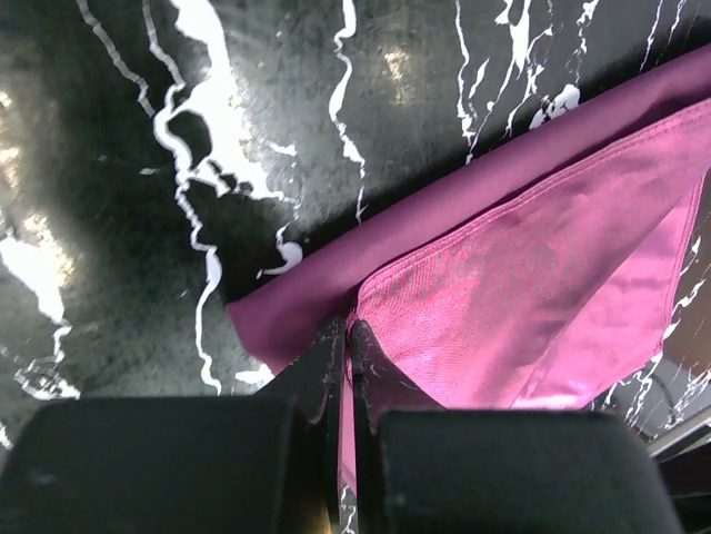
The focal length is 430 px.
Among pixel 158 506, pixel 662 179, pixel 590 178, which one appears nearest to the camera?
pixel 158 506

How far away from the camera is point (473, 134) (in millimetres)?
151

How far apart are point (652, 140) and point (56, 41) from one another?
0.21m

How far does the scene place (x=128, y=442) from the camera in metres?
0.03

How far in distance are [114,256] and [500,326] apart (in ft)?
0.56

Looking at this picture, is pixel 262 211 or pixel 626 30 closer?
pixel 262 211

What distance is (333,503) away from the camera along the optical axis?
2.83 inches

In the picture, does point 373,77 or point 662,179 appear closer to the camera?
point 373,77

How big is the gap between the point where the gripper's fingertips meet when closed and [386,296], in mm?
20

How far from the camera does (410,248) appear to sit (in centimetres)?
15.5

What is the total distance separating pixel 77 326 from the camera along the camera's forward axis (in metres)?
0.12

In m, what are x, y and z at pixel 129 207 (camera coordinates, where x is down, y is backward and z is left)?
(-0.017, -0.112, 0.060)

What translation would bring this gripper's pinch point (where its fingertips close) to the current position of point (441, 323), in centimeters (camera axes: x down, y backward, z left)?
(0.4, -4.1, -3.9)

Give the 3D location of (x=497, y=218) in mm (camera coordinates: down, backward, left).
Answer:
(-21, -169, -55)

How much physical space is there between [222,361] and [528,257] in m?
0.14

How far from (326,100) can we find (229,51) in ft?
0.09

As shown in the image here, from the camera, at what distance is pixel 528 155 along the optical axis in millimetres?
158

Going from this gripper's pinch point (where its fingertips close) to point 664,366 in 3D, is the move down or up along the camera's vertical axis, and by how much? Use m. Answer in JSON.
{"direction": "down", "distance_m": 0.063}

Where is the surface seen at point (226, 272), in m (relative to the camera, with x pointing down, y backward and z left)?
(0.000, -0.135, 0.041)

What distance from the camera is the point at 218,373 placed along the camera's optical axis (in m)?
0.15

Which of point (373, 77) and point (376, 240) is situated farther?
point (376, 240)

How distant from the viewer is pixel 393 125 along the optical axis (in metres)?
0.14

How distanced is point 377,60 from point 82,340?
0.12 m

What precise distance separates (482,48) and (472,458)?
13.7cm

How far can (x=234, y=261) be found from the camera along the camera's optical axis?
0.13 m

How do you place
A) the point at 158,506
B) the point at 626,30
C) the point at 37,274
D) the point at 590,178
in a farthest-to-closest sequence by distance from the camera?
1. the point at 590,178
2. the point at 626,30
3. the point at 37,274
4. the point at 158,506

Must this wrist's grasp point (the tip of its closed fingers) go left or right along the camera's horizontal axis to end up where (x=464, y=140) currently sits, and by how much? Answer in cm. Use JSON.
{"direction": "right", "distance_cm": 4.0}
